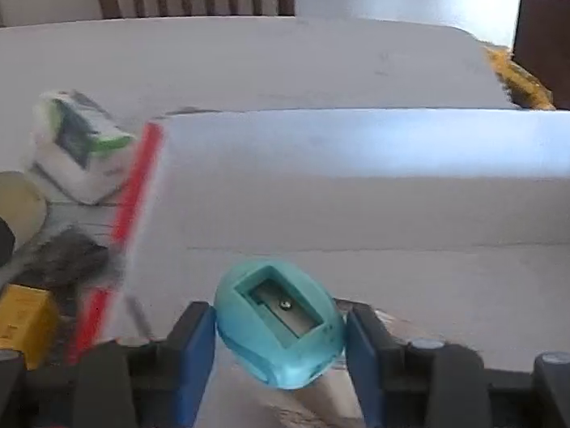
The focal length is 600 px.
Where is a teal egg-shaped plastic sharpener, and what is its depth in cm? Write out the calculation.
Location: (285, 327)
Edges: (232, 268), (323, 372)
Apparent span = sqrt((323 - 232)^2 + (372 - 268)^2) = 138 px
True span: about 3.4 cm
Distance = focal length * true span / apparent span = 600 * 3.4 / 138 = 14.8 cm
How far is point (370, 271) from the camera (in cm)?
38.0
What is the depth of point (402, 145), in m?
0.339
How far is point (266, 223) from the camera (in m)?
0.383
